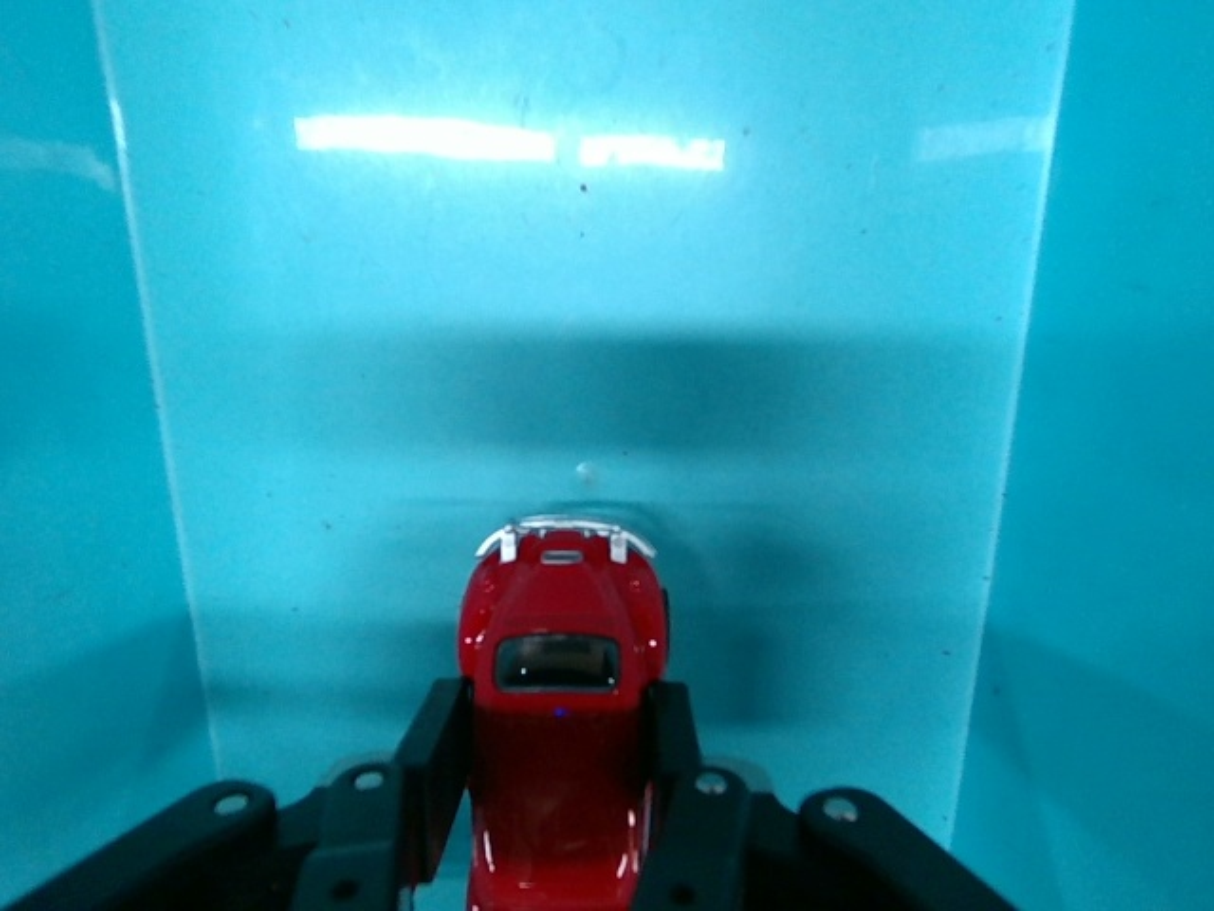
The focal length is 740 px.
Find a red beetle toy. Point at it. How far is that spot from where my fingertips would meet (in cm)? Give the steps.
Where the fingertips would meet: at (563, 725), depth ≈ 16.4 cm
Red beetle toy: at (562, 665), depth ≈ 15.0 cm
Ahead = object depth - fingertip depth = 15.0 - 16.4 = -1.4 cm
Right of the fingertips ≈ 0.1 cm
Down from the fingertips ≈ -1.7 cm
Distance = sqrt(ahead^2 + right^2 + down^2) = sqrt((-1.4)^2 + 0.1^2 + (-1.7)^2) = 2.2 cm
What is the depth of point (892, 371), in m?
0.19
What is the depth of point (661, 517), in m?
0.20
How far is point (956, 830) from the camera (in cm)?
21.2
